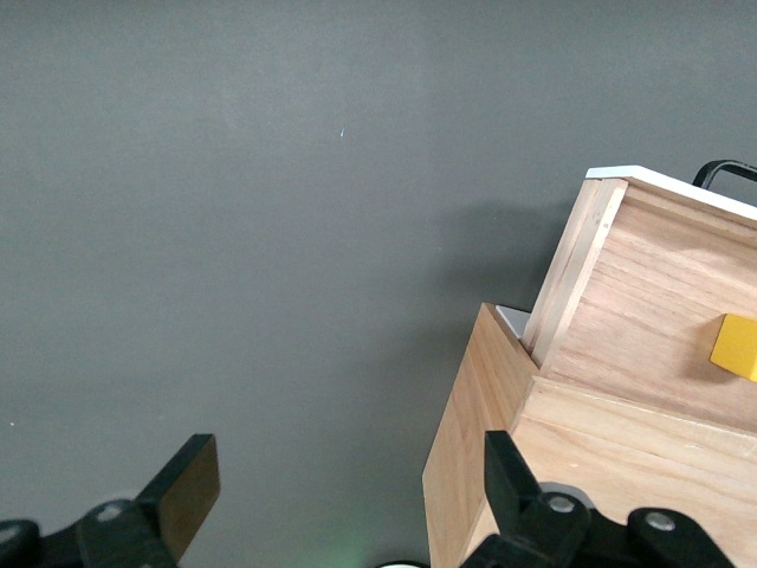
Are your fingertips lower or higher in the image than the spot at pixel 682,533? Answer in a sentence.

The fingertips are higher in the image.

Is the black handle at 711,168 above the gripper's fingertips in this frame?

Yes.

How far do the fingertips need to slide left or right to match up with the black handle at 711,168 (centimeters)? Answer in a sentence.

The off-center distance of the black handle at 711,168 from the gripper centerline is 27.9cm right.

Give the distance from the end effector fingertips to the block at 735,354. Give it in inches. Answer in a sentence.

The block at 735,354 sits 15.7in from the gripper's fingertips.

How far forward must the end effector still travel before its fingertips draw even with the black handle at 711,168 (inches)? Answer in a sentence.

The black handle at 711,168 lies ahead of the gripper tips, along the gripper axis, by 8.7in.

